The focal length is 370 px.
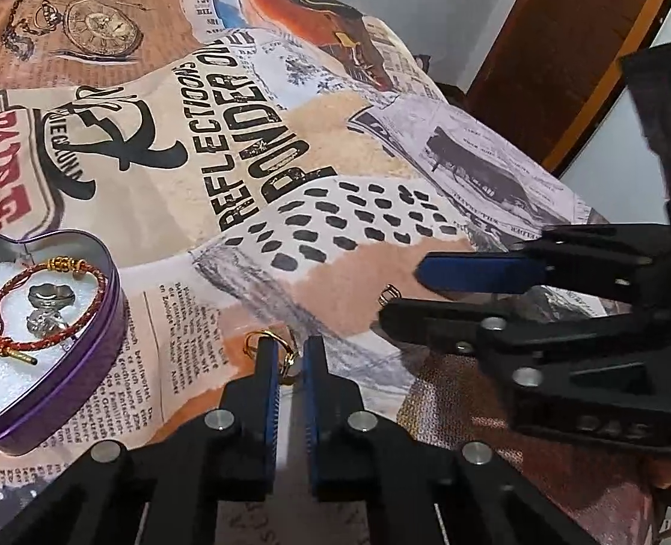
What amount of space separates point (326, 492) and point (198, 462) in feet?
0.090

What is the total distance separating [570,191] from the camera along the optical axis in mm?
353

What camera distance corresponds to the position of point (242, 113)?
0.258 metres

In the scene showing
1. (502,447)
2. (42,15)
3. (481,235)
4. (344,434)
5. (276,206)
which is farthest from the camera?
(42,15)

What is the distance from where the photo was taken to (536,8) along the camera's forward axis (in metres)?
1.403

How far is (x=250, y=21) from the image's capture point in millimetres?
541

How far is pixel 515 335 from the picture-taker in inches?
4.05

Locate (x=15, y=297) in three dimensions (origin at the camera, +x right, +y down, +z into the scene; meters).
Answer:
(-0.138, 0.013, 0.116)

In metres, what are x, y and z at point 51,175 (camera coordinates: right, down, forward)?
(-0.173, -0.059, 0.172)

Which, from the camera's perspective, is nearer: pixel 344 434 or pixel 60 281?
pixel 344 434

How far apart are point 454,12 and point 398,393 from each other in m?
2.115

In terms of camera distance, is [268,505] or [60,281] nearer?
[268,505]

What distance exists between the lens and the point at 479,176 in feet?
1.011

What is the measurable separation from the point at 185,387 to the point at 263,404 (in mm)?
54

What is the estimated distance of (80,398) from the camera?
11.8 cm

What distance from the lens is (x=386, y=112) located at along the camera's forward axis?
32.6cm

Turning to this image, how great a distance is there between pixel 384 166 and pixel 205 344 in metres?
0.150

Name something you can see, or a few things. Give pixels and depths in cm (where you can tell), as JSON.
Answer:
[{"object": "wooden door", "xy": [593, 1]}, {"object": "gold ring", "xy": [287, 348]}, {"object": "collage-print cloth", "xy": [293, 157], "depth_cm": 21.7}, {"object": "purple heart-shaped tin", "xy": [76, 379], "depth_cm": 11.2}, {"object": "red cord bracelet", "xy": [52, 307]}]
